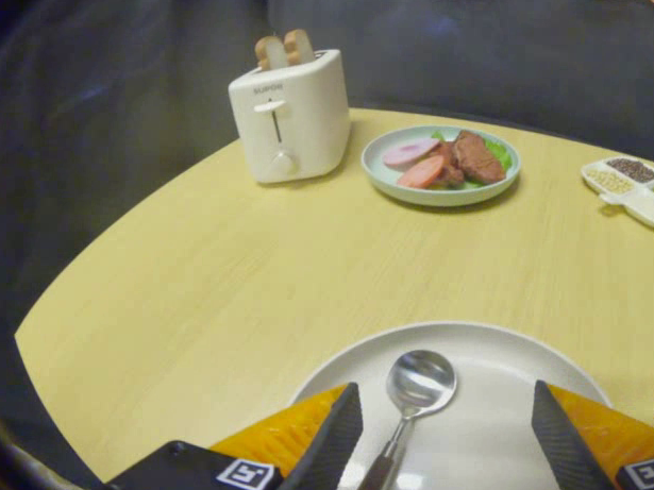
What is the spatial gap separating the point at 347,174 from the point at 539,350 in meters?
0.36

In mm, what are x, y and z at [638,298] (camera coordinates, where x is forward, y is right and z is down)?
(219, 276, 57)

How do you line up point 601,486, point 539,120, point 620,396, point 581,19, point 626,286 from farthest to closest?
1. point 539,120
2. point 581,19
3. point 626,286
4. point 620,396
5. point 601,486

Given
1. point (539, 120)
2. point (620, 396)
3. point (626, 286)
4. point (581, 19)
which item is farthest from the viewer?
point (539, 120)

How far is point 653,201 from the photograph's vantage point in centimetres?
29.3

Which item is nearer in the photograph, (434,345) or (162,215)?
(434,345)

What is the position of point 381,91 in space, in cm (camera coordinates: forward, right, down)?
(72.8, 9.7, -40.2)

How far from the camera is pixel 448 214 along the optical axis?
14.51 inches

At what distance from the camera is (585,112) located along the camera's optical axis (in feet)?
1.56

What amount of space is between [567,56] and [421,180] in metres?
0.43

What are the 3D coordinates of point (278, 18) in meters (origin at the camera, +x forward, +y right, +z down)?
(0.735, -0.203, -0.666)

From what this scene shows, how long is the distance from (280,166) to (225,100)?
0.59 metres

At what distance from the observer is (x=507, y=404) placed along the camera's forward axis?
0.600 ft

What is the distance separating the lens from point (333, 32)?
0.69 meters

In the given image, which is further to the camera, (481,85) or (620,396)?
(481,85)

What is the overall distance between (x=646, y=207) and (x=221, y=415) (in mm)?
516

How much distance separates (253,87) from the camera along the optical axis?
392 mm

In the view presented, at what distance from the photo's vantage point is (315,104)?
407mm

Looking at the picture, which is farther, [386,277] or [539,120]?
[539,120]

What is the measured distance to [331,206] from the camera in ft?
1.40

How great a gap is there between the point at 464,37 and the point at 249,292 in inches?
24.92

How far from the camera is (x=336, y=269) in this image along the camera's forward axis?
1.116 ft

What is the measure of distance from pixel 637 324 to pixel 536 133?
1.539 feet
